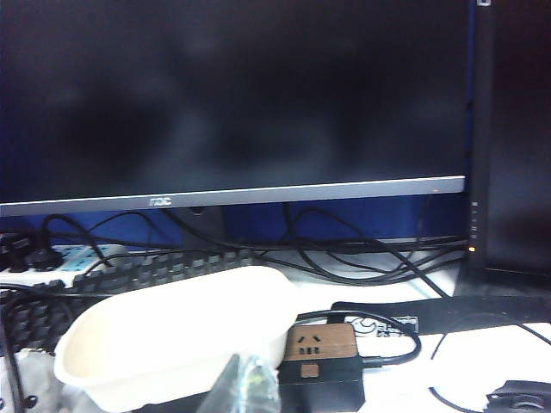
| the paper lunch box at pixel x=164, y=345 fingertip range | 0.301 m. |
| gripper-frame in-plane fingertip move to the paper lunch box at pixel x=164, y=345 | 0.102 m left, 0.219 m down. |
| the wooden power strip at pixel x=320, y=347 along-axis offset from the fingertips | 0.164 m. |
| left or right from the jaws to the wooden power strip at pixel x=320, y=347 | Right. |
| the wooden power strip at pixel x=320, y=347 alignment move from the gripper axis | 0.040 m right, 0.201 m down. |
